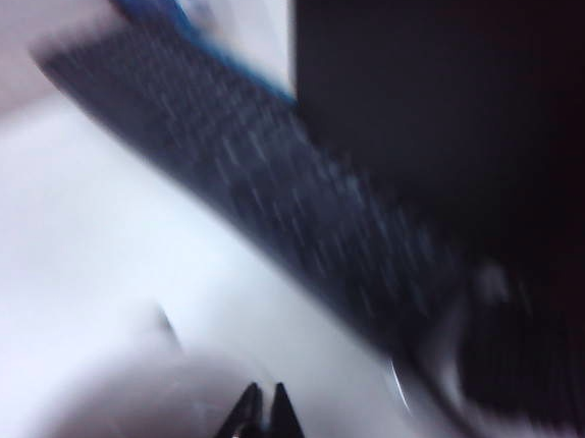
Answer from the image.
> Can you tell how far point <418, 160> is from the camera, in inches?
The camera is 8.8 inches from point <418, 160>.
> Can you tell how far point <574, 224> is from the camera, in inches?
The camera is 6.9 inches from point <574, 224>.
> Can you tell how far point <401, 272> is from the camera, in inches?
The camera is 11.3 inches from point <401, 272>.
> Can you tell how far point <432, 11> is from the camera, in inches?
The camera is 6.9 inches from point <432, 11>.
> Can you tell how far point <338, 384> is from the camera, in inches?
The camera is 10.6 inches from point <338, 384>.
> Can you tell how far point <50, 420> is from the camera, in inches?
The camera is 10.2 inches from point <50, 420>.
